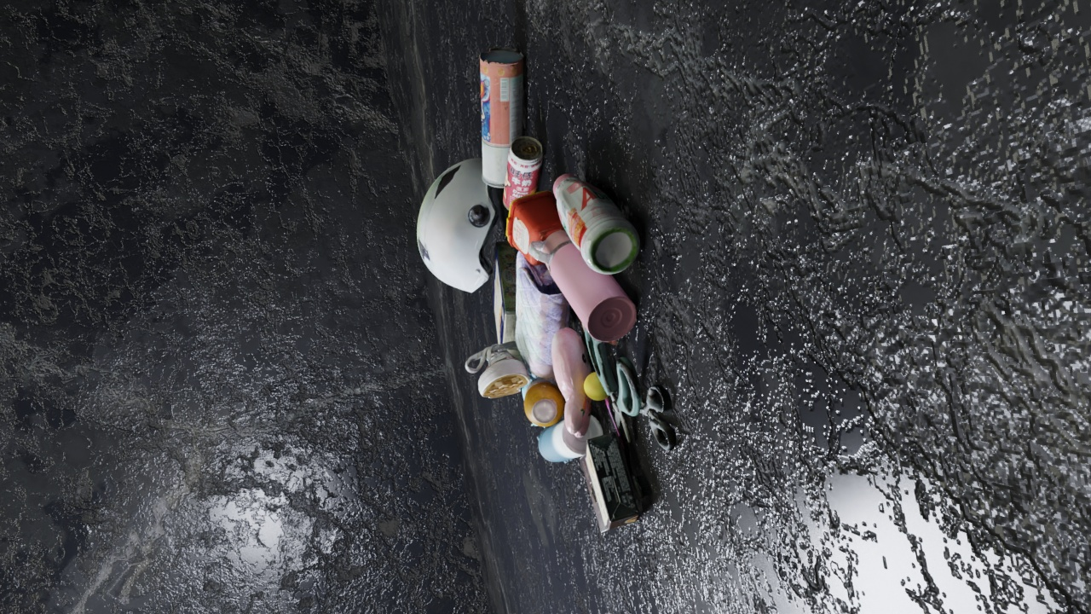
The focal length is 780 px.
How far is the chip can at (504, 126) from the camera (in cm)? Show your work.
Opposite edges: (501, 48), (501, 188)
Physical span across the line of sight ~ 22.7 cm
Apparent span = 188 - 48 = 140 px
Depth = focal length * physical span / apparent span = 780 * 22.7 / 140 = 126.5 cm
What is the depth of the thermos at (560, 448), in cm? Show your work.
Opposite edges: (538, 450), (603, 430)
Physical span across the line of sight ~ 11.0 cm
Apparent span = sqrt((603 - 538)**2 + (450 - 430)**2) = 68 px
Depth = focal length * physical span / apparent span = 780 * 11.0 / 68 = 126.2 cm
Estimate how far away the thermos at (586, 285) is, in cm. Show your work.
Opposite edges: (550, 235), (625, 336)
Physical span across the line of sight ~ 16.2 cm
Apparent span = sqrt((625 - 550)**2 + (336 - 235)**2) = 126 px
Depth = focal length * physical span / apparent span = 780 * 16.2 / 126 = 100.3 cm
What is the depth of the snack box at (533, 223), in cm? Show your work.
Opposite edges: (523, 196), (546, 263)
Physical span across the line of sight ~ 10.6 cm
Apparent span = sqrt((546 - 523)**2 + (263 - 196)**2) = 71 px
Depth = focal length * physical span / apparent span = 780 * 10.6 / 71 = 116.5 cm
